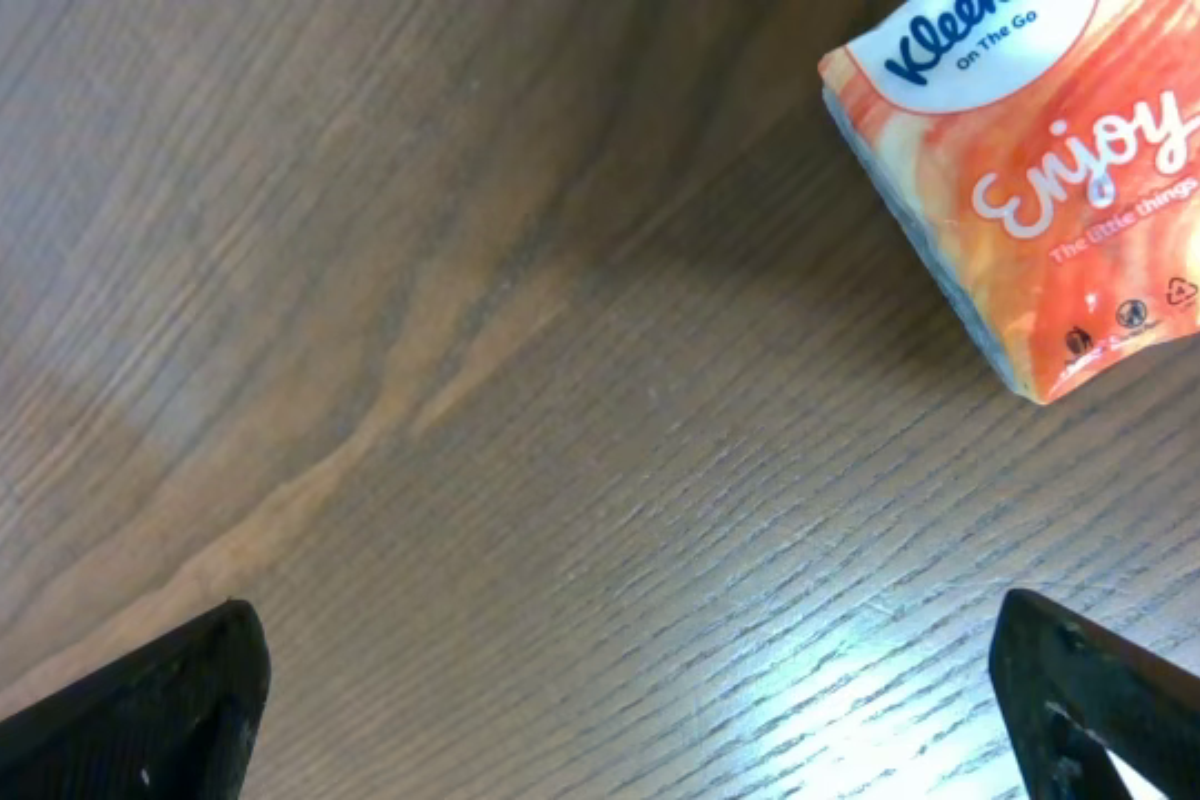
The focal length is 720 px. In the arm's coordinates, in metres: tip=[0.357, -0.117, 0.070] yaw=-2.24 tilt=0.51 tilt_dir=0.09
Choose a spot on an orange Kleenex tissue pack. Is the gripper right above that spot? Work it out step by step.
Orange Kleenex tissue pack: pixel (1090, 145)
Spot straight below the gripper: (741, 523)
Error right in the image ≈ 0.060 m
Error up in the image ≈ 0.072 m
Image right, in the arm's axes = (cos(yaw), sin(yaw)) = (cos(-2.24), sin(-2.24)) = (-0.620, -0.784)
Image up, in the arm's axes = (-sin(yaw), cos(yaw)) = (0.784, -0.620)
Move = error right × image right + error up × image up = 0.060 × (-0.620, -0.784) + 0.072 × (0.784, -0.620) = (0.019, -0.092) m
Goal = tip + move = (0.357, -0.117) + (0.019, -0.092) = (0.376, -0.209) m
Length of the move = √(0.019² + (-0.092)²) = 0.094 m
Lined up (within 0.02 m)? 0.094 ≥ 0.02, so no
